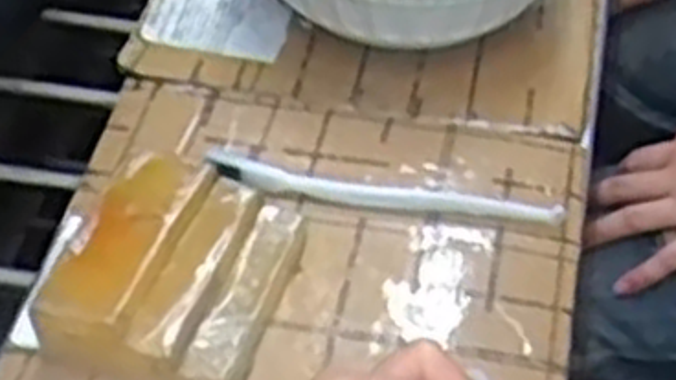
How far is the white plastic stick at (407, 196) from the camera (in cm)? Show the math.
Opposite edges: (213, 167), (560, 223)
True size ≈ 16.3 cm
Size in the image = √((560 - 213)² + (223 - 167)²) = 351 px
Focal length ≈ 1270 px
Distance from the camera = focal length × true size / size in the image = 1270 × 16.3 / 351 = 59.0 cm
